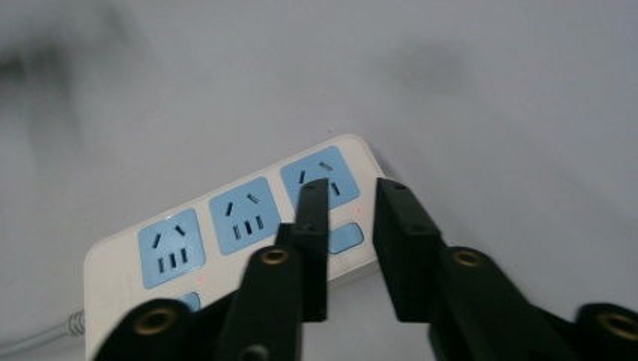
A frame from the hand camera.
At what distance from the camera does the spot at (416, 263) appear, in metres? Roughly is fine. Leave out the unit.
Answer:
0.07
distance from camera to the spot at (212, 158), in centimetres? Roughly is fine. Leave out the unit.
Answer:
23
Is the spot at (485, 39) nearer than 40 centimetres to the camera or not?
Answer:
Yes
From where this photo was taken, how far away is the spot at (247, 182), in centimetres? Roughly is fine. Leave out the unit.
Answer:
18
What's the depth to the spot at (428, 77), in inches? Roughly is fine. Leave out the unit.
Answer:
9
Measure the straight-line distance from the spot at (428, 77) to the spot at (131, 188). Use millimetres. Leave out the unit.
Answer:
221
